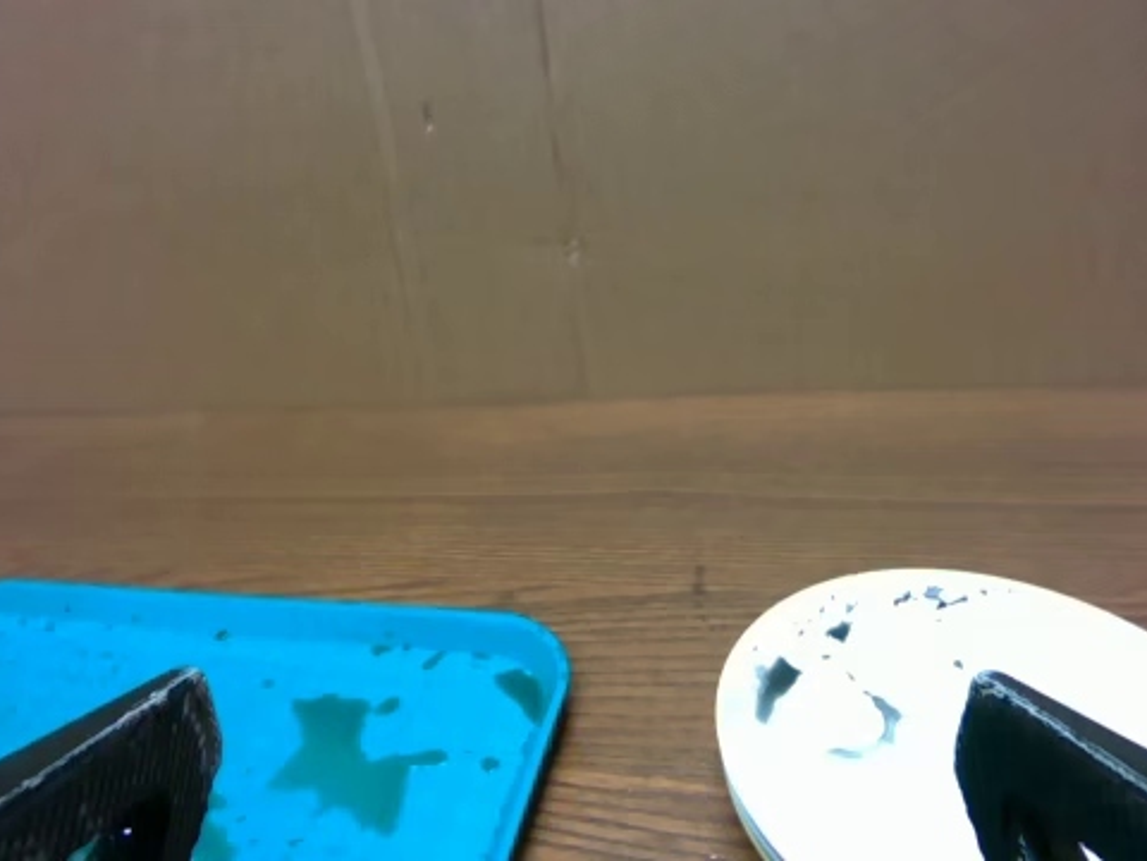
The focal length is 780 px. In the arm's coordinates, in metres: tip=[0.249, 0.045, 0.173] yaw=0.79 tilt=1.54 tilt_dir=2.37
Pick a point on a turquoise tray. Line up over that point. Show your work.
Turquoise tray: at (390, 704)
Spot straight below the gripper: below the picture
Offset right in the picture ~ -0.114 m
Offset up in the picture ~ 0.191 m
Picture right, in the arm's axes = (cos(yaw), sin(yaw)) = (cos(0.79), sin(0.79)) = (0.704, 0.710)
Picture up, in the arm's axes = (-sin(yaw), cos(yaw)) = (-0.710, 0.704)
Move = offset right * picture right + offset up * picture up = -0.114 * (0.704, 0.710) + 0.191 * (-0.710, 0.704) = (-0.216, 0.054) m
Goal = tip + move = (0.249, 0.045) + (-0.216, 0.054) = (0.033, 0.099) m
Length of the move = sqrt((-0.216)**2 + 0.054**2) = 0.223 m
Already lined up (within 0.02 m)? 0.223 >= 0.02, so no
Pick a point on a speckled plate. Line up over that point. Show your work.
Speckled plate: at (854, 666)
Spot straight below the gripper: below the picture
Offset right in the picture ~ 0.091 m
Offset up in the picture ~ 0.178 m
Picture right, in the arm's axes = (cos(yaw), sin(yaw)) = (cos(0.79), sin(0.79)) = (0.704, 0.710)
Picture up, in the arm's axes = (-sin(yaw), cos(yaw)) = (-0.710, 0.704)
Move = offset right * picture right + offset up * picture up = 0.091 * (0.704, 0.710) + 0.178 * (-0.710, 0.704) = (-0.062, 0.190) m
Goal = tip + move = (0.249, 0.045) + (-0.062, 0.190) = (0.187, 0.235) m
Length of the move = sqrt((-0.062)**2 + 0.190**2) = 0.200 m
Already lined up (within 0.02 m)? 0.200 >= 0.02, so no
